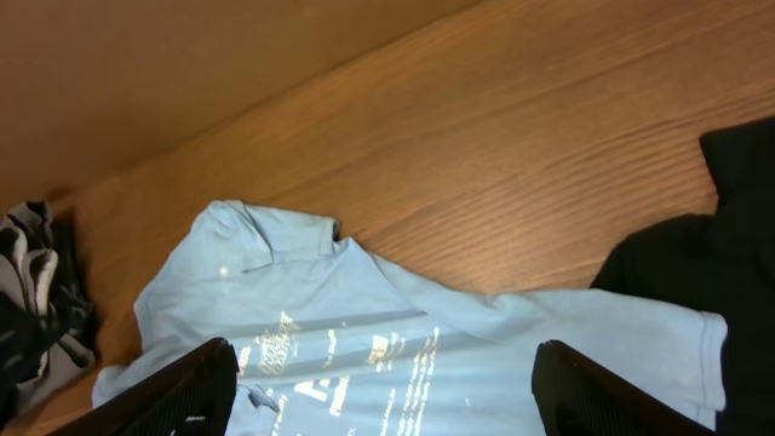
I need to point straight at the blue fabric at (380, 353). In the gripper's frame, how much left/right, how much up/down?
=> Left: 0.6 cm, down: 26.5 cm
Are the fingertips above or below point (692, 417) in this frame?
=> Above
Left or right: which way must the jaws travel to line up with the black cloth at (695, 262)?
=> Right
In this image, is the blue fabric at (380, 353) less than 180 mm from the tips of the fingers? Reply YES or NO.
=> NO
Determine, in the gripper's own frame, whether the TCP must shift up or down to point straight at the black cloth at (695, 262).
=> Down
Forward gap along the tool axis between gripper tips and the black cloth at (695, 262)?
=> About 25.3 cm
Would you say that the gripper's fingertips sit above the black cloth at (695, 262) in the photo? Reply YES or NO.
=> NO
